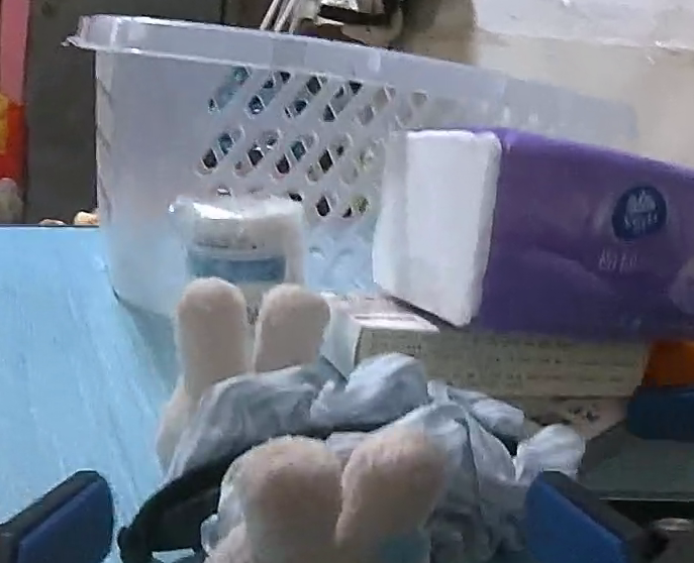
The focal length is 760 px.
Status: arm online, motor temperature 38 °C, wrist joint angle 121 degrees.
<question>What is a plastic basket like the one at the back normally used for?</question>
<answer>Storing and carrying small items</answer>
<question>Estimate how far the white roll at (235,240) lies from the point at (500,360) in the physical scene.</question>
<answer>approx. 10.3cm</answer>
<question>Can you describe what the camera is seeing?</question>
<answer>A cluttered light-blue surface holds a translucent slotted basket, a purple pack with a white end, and a small wrapped white item. In front of them is a crumpled grey-blue bundle with pale, fuzzy rounded pieces sticking up. Two dark-and-blue gripper tips show at the bottom corners.</answer>
<question>What depth would a depth sensor at the camera report for the point at (500,360)?</question>
<answer>approx. 26.5cm</answer>
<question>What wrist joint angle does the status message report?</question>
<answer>The wrist joint angle is reported as 121 degrees.</answer>
<question>Along the viewing direction, how far away is the blue-and-cream plush bunny at (319,504)?</question>
<answer>approx. 14.2cm</answer>
<question>Tell me: the white slotted basket at (277,119) or the purple tissue pack at (570,240), which is nearer the camera?</question>
<answer>the purple tissue pack</answer>
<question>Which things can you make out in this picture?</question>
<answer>Slotted basket, purple pack, wrapped white item, crumpled grey-blue bundle with fuzzy pale pieces, gripper tips</answer>
